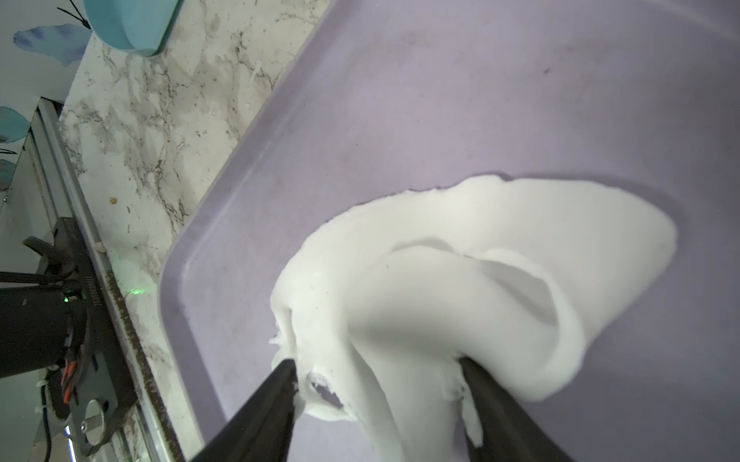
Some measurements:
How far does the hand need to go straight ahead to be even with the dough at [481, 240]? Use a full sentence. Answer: The fingertips would draw even with the dough at [481, 240] after a forward move of 2.3 cm.
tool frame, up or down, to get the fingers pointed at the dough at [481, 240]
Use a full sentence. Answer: In the gripper frame, pointing straight at the dough at [481, 240] requires the gripper to move up.
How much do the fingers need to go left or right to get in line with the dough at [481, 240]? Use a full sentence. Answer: The arm's lateral step to align the jaws with the dough at [481, 240] is 4.1 cm right.
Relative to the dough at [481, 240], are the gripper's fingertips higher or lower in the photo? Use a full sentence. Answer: The gripper's fingertips are lower in the photo.
